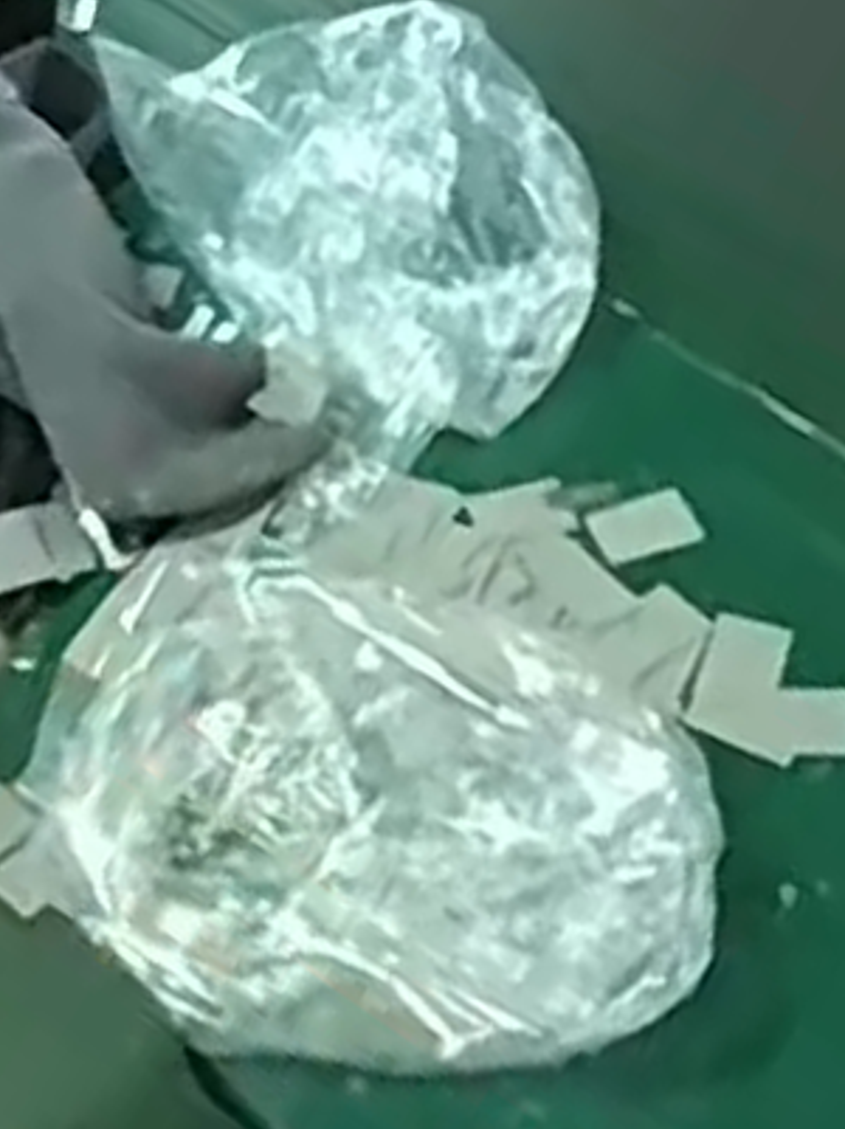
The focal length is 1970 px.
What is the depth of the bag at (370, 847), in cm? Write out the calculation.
Edge pixels: (19, 786), (713, 786)
Actual span ~ 19.2 cm
Apparent span = 713 - 19 = 694 px
Depth = focal length * actual span / apparent span = 1970 * 19.2 / 694 = 54.5 cm
